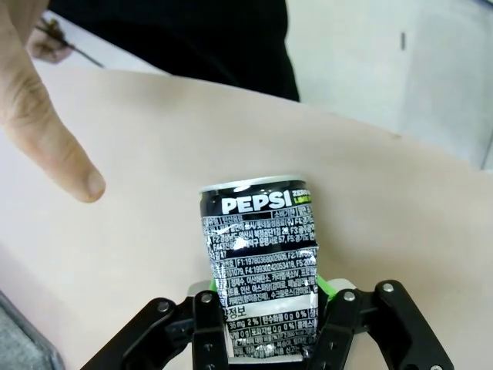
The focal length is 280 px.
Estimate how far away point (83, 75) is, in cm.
19.7
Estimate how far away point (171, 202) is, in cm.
17.1
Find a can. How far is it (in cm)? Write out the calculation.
Position in the image: (257, 220)
Opposite edges: (214, 276), (315, 262)
Apparent size = √((315 − 214)² + (276 − 262)²) = 102 px
True size ≈ 4.0 cm
Distance = focal length × true size ÷ apparent size = 280 × 4.0 ÷ 102 = 11.0 cm
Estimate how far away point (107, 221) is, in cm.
18.5
